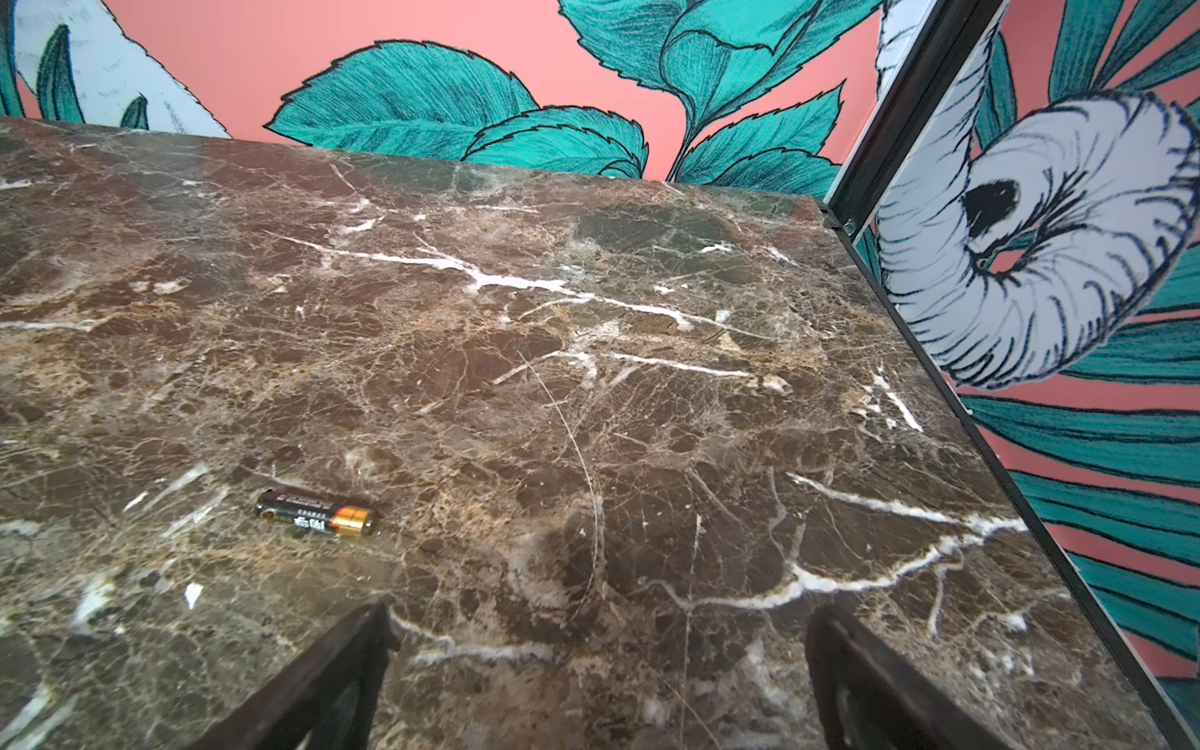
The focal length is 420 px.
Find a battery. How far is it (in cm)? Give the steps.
Position in the image: (327, 517)
Endpoints: (256, 502), (373, 526)
Size in pixels = sqrt((373 - 256)^2 + (526 - 502)^2) = 119 px
Physical size: about 4.9 cm
Depth = focal length * physical size / size in pixels = 420 * 4.9 / 119 = 17.3 cm
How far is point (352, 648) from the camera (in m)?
0.08
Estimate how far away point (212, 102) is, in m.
0.36
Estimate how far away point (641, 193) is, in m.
0.36
